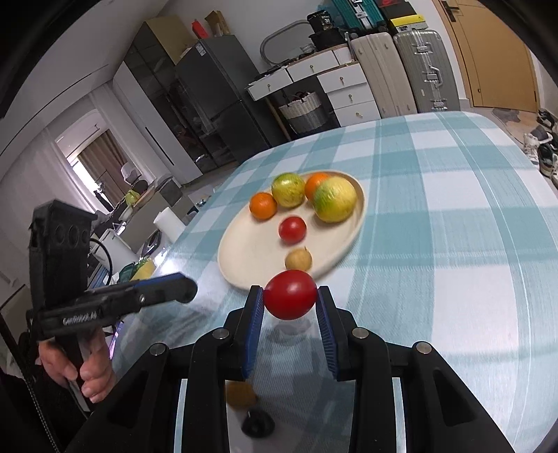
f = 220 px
(1) Check which of the spot at (218, 63) and the spot at (165, 279) is farther from the camera.
Solution: the spot at (218, 63)
(2) How far away does the spot at (422, 292) sit from the point where this was shot? Measure in mm.
Solution: about 149 mm
(3) what's the gap in depth from the spot at (417, 172) to the spot at (259, 73)
Measure in mm.
Solution: about 1879 mm
(4) How far from the camera would you say the spot at (123, 250) is? Measure in mm.
Solution: about 736 mm
(5) How far away does the spot at (309, 366) sit from the point where this was shot? Measure in mm.
Solution: about 153 mm
(6) Measure the spot at (165, 279) to the spot at (309, 366), straight line. Measure in mm.
Solution: about 143 mm
